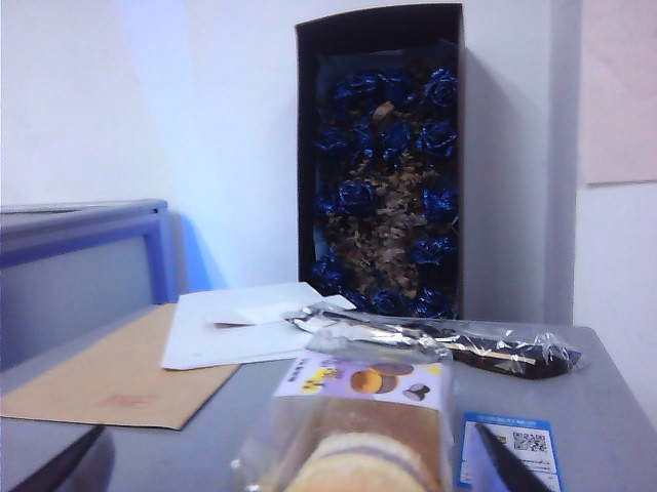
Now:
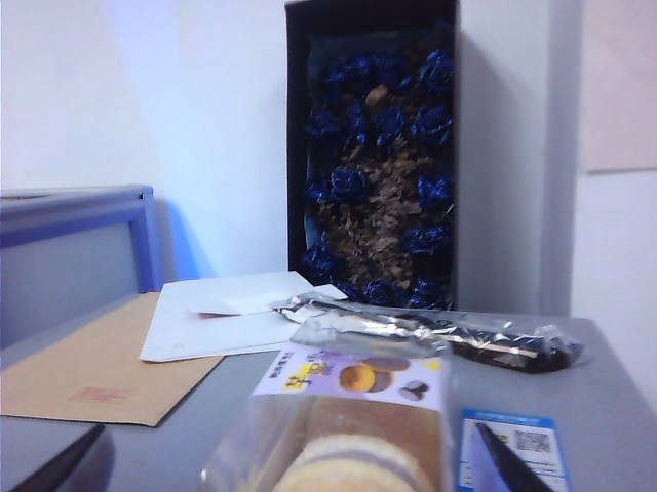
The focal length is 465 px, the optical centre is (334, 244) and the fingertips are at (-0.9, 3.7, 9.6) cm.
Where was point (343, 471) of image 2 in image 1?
[354, 464]
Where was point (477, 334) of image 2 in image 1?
[479, 342]
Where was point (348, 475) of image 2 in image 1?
[358, 467]
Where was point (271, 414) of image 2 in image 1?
[289, 414]
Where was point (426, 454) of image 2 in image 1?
[428, 450]
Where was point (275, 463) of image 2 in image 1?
[294, 458]
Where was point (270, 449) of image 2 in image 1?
[289, 445]
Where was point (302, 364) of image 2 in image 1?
[317, 369]
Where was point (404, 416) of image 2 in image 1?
[409, 415]
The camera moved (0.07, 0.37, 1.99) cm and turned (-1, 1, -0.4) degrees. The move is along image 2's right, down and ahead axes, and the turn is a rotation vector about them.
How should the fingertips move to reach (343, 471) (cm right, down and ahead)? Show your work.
In image 1: (354, 464)
Lens distortion: small
Corrected for the turn = (354, 464) rotated by (1, -1, 0.4) degrees = (344, 454)
Parallax in y = 454 - 471 = -17 px
Pixels from centre = 454 - 244 = 210 px
Depth = (focal length * move down - pixels from centre * move ahead) / parallax = (465 * 0.37 - 210 * 1.99) / (-17) = (172.05 - 417.9) / (-17) = -245.85 / (-17) = 14.5 cm
Right of the camera = (x - centre x) * depth / focal length = (343 - 334) * 14.5 / 465 = 0.3 cm
Down from the camera = (y - centre y) * depth / focal length = (471 - 244) * 14.5 / 465 = 7.1 cm
Offset = (right, down, depth) - fingertips = (0.3, 7.1, 14.5) - (-0.9, 3.7, 9.6) = (1.2, 3.4, 4.9) cm
Would the fingertips close on that exact spot? no
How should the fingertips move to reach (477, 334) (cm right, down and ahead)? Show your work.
In image 1: (479, 342)
Lens distortion: small
Corrected for the turn = (479, 342) rotated by (1, -1, 0.4) degrees = (469, 334)
Parallax in x = 469 - 477 = -8 px, too small to triangulate
Depth: about 32.8 cm
Right of the camera = (x - centre x) * depth / focal length = (477 - 334) * 32.8 / 465 = 10.1 cm
Down from the camera = (y - centre y) * depth / focal length = (334 - 244) * 32.8 / 465 = 6.3 cm
Offset = (right, down, depth) - fingertips = (10.1, 6.3, 32.8) - (-0.9, 3.7, 9.6) = (11.0, 2.6, 23.2) cm
Would the fingertips close on that exact spot? no
